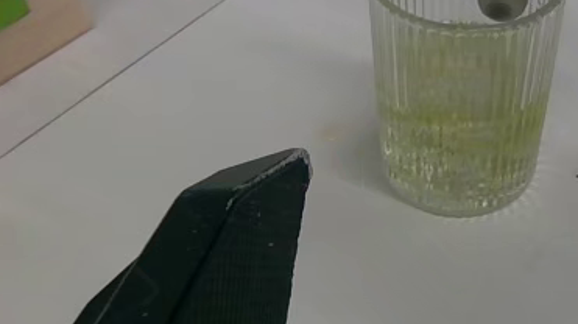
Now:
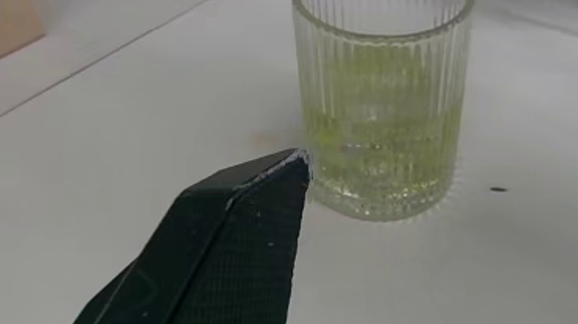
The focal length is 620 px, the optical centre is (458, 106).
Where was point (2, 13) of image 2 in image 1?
[47, 7]
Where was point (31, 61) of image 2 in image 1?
[81, 56]
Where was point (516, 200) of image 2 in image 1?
out of view
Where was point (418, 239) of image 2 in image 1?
[506, 236]
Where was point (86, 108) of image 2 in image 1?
[142, 105]
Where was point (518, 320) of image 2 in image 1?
out of view
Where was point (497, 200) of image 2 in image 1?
out of view
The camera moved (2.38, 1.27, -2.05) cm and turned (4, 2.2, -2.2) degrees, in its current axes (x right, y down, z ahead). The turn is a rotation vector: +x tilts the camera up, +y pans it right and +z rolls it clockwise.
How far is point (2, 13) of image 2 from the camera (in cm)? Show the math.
Same point in image 1: (47, 7)
Lens distortion: too large to triangulate
Depth by eye ~ 31.9 cm
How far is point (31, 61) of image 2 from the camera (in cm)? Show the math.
Same point in image 1: (81, 56)
Lens distortion: small
Without the rotation = (81, 56) rotated by (-4, -2.2, 2.2) degrees = (51, 84)
Shift in y = 84 - 61 = 23 px
Pixels from centre = 84 - 106 = -22 px
Depth = (focal length * move down - pixels from centre * move ahead) / shift = (620 * 1.27 - (-22) * (-2.05)) / 23 = (787.4 - 45.1) / 23 = 742.3 / 23 = 32.3 cm
